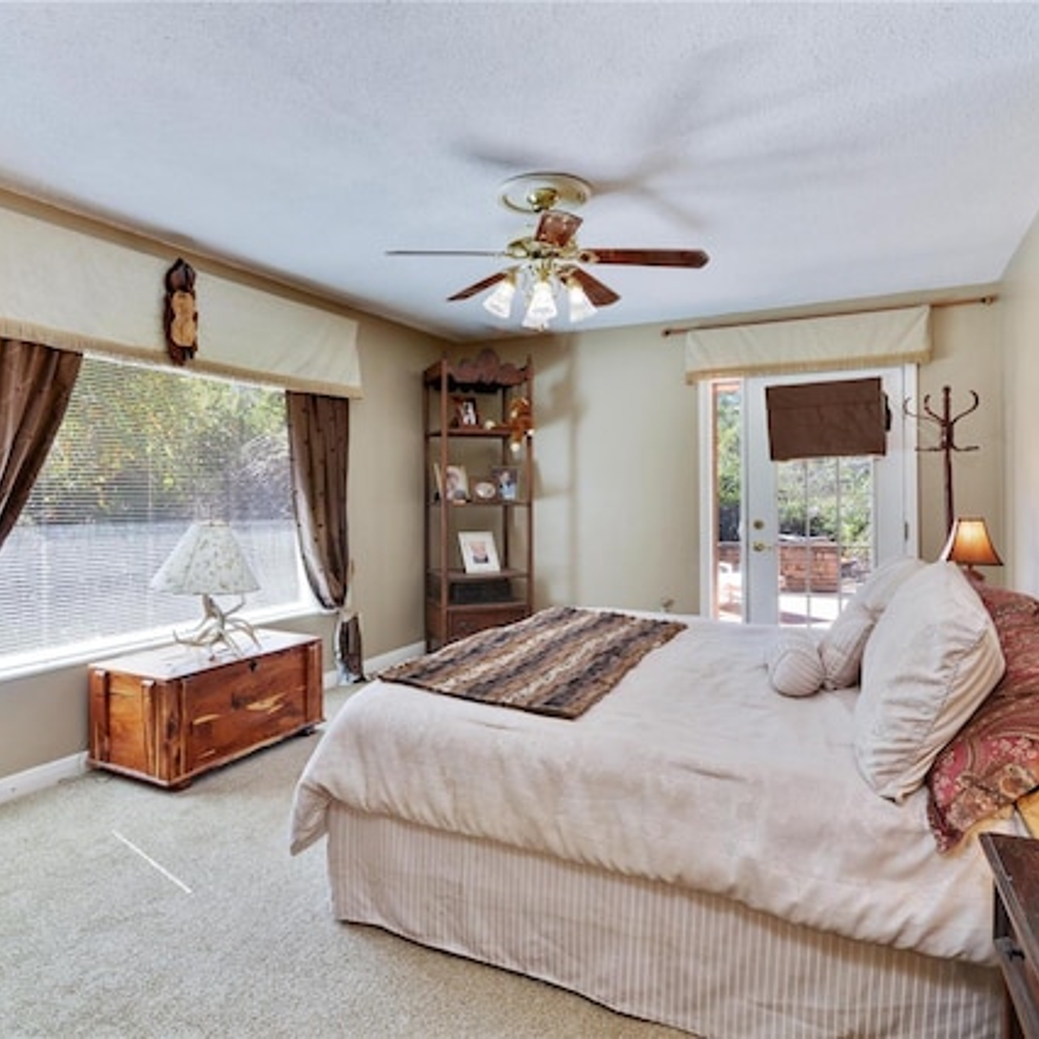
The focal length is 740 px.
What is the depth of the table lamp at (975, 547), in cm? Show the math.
Opposite edges: (939, 558), (1002, 558)
Actual size ≈ 27.4 cm
Size in the image = 1002 - 939 = 63 px
Distance = focal length * actual size / size in the image = 740 * 27.4 / 63 = 321.8 cm
